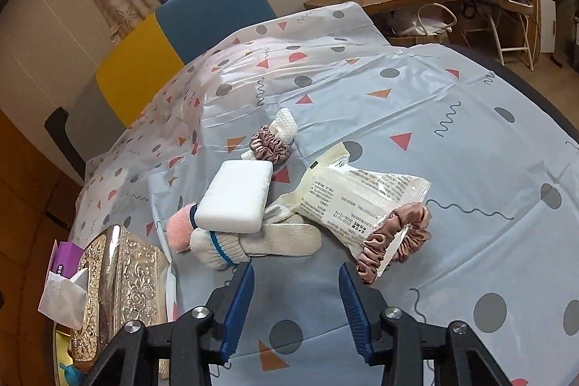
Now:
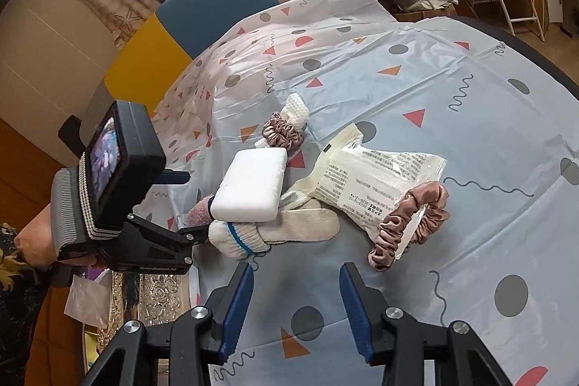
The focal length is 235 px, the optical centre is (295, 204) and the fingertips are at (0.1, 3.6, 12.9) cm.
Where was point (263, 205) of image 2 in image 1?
[248, 216]
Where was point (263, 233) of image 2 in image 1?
[245, 245]
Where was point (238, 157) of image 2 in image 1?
[224, 167]
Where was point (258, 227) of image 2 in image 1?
[240, 239]
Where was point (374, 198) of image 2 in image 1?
[358, 216]
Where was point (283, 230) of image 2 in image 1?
[265, 243]
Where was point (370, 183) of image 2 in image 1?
[355, 202]
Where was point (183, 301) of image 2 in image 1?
[159, 308]
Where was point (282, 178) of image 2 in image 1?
[267, 191]
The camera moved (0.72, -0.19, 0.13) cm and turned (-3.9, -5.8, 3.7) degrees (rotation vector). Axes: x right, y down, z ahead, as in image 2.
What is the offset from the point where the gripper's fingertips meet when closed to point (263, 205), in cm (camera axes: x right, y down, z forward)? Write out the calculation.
Same point in image 1: (248, 216)
Lens distortion: too large to triangulate
Estimated depth ≈ 19.5 cm
Right of the camera = (x - centre x) * depth / focal length = (263 - 295) * 19.5 / 235 = -2.7 cm
Down from the camera = (y - centre y) * depth / focal length = (205 - 204) * 19.5 / 235 = 0.1 cm
Offset = (right, down, depth) - fingertips = (-2.7, 0.1, 19.5) - (0.1, 3.6, 12.9) = (-2.8, -3.5, 6.6) cm
Is that point where the fingertips would close? no
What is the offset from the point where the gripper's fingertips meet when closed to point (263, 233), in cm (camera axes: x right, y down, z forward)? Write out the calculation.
Same point in image 1: (245, 245)
Lens distortion: small
Without the rotation = (245, 245) rotated by (3.9, 5.8, -3.7) degrees = (272, 230)
Disparity in x = 272 - 263 = 9 px, too small to triangulate
Estimated depth ≈ 22.0 cm
Right of the camera = (x - centre x) * depth / focal length = (263 - 295) * 22.0 / 235 = -3.0 cm
Down from the camera = (y - centre y) * depth / focal length = (233 - 204) * 22.0 / 235 = 2.7 cm
Offset = (right, down, depth) - fingertips = (-3.0, 2.7, 22.0) - (0.1, 3.6, 12.9) = (-3.1, -0.9, 9.1) cm
Is that point where the fingertips would close? no
